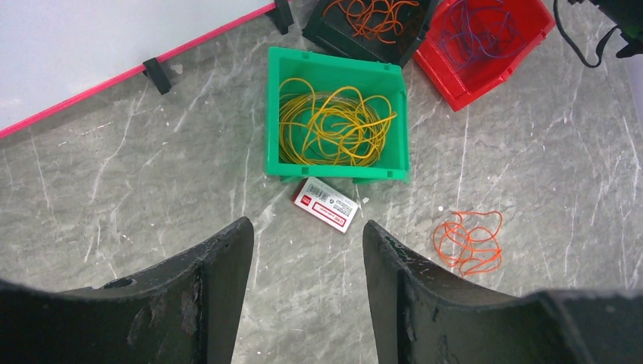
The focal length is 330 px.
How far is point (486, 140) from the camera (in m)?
0.480
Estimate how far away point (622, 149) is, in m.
0.581
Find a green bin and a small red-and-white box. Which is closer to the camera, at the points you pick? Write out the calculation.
Green bin: at (334, 61), depth ≈ 32.2 cm
Small red-and-white box: at (324, 203), depth ≈ 37.1 cm
Compare the depths: 32.2 < 37.1
Closer to the camera: green bin
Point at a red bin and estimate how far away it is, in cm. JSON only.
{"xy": [524, 45], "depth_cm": 42.0}
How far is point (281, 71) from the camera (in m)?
0.329
